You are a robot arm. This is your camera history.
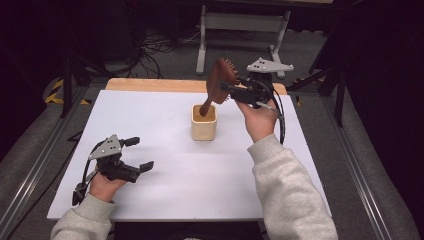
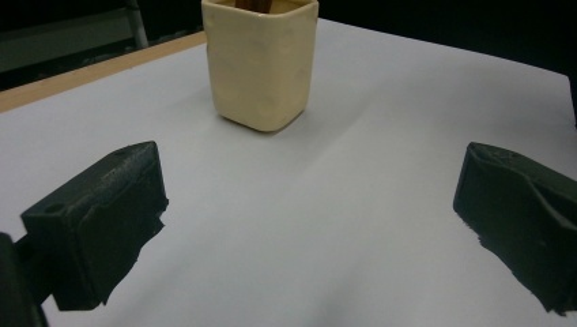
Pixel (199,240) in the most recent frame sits 19.3 cm from the camera.
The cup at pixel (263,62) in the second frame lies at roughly 23.9 cm from the camera.
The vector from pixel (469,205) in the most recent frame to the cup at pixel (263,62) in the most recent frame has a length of 19.5 cm.
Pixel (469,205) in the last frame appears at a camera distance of 8.4 cm.
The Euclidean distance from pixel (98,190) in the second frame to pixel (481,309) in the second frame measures 19.9 cm.
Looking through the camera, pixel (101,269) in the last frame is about 6.2 cm away.
